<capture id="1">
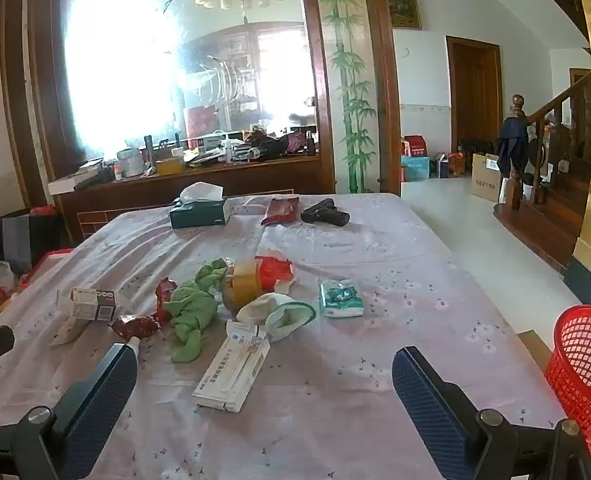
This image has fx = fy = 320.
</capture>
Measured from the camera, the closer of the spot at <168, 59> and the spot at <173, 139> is the spot at <173, 139>.
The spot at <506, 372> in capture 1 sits 0.9 feet from the camera.
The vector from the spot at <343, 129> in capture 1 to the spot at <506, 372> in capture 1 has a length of 3.6 feet.
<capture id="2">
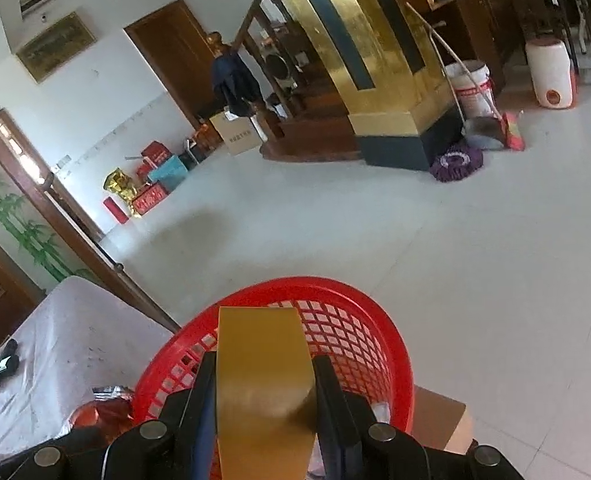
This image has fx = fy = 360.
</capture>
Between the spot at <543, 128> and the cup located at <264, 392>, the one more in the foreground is the cup located at <264, 392>.
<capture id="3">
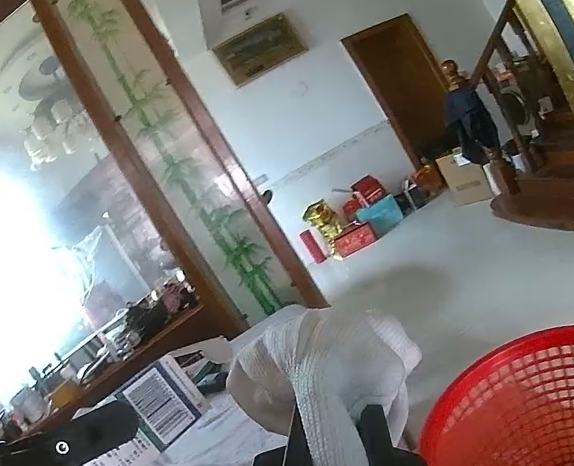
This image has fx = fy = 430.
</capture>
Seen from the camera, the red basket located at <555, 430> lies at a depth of 1.1 feet.
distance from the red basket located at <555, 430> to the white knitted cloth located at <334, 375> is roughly 1.2 feet
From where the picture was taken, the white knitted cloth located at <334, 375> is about 0.4 feet away.
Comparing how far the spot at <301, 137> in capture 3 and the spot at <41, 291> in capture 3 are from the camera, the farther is the spot at <301, 137> in capture 3.
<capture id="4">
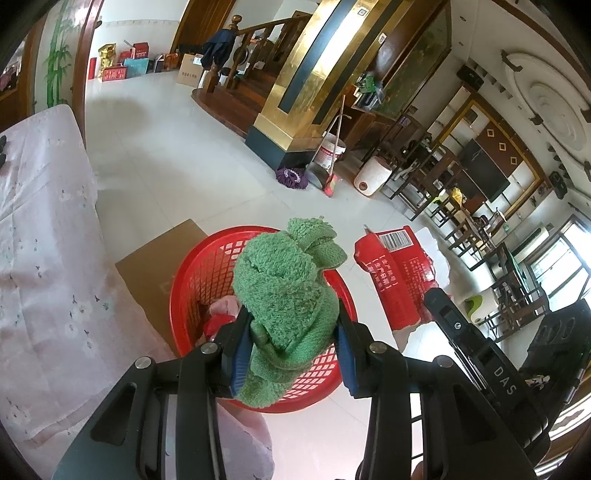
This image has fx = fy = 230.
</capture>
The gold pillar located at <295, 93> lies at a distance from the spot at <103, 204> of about 5.1 feet.
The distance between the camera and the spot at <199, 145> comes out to 5.5 feet.
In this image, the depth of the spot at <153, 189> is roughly 4.0 feet.
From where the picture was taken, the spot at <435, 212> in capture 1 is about 9.9 feet away.
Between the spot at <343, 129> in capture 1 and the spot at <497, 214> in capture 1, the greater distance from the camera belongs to the spot at <497, 214> in capture 1.
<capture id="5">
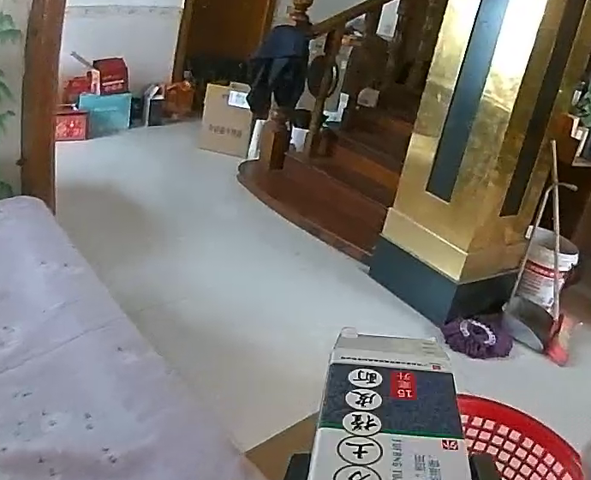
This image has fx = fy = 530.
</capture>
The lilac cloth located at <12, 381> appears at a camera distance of 1.3 feet.
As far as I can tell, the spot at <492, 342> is 6.4 feet from the camera.
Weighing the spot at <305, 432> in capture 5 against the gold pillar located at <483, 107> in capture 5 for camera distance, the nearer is the spot at <305, 432> in capture 5.
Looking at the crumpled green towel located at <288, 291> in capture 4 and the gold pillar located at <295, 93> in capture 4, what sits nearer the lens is the crumpled green towel.
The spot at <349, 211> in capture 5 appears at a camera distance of 9.1 feet.
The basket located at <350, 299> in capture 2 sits 0.8 feet from the camera.
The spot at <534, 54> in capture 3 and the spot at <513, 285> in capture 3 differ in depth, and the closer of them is the spot at <513, 285> in capture 3.
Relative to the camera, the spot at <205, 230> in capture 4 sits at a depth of 4.1 feet.
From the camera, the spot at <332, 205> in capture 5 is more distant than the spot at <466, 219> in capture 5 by 3.0 feet.
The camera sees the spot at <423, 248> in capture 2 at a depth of 4.6 feet.
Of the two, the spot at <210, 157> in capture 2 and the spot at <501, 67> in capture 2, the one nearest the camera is the spot at <501, 67> in capture 2.
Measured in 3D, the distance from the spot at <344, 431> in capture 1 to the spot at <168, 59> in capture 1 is 6.1 feet.
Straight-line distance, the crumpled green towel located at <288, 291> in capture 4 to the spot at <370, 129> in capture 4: 11.2 feet.
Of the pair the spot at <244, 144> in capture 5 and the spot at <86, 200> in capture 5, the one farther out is the spot at <244, 144> in capture 5.
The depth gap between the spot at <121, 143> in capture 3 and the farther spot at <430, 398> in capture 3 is 1.3 feet.
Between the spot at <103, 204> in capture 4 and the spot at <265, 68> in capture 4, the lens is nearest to the spot at <103, 204> in capture 4.
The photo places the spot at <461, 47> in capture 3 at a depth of 15.7 feet.
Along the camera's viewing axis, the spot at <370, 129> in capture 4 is 9.3 feet out.
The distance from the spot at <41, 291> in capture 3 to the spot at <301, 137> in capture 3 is 11.4 feet.
